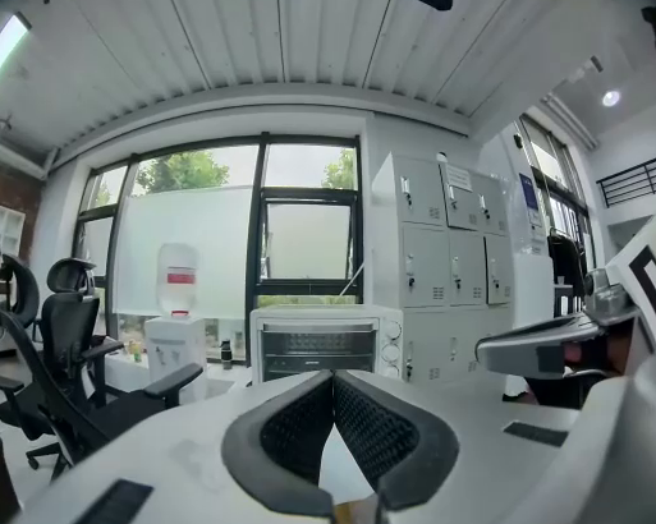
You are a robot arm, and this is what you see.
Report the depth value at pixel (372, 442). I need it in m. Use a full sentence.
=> From the viewpoint of this photo, pixel (372, 442) is 0.059 metres away.
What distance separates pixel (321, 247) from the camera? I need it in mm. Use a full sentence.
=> Seen from the camera, pixel (321, 247) lies at a depth of 1731 millimetres.
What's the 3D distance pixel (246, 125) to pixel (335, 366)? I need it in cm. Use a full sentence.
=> The actual distance between pixel (246, 125) and pixel (335, 366) is close to 209.6 centimetres.
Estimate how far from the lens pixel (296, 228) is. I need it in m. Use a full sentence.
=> Pixel (296, 228) has a depth from the camera of 1.732 metres.
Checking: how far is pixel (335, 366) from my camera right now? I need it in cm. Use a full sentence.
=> Pixel (335, 366) sits 55.3 centimetres from the camera.
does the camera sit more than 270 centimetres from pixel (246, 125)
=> No.
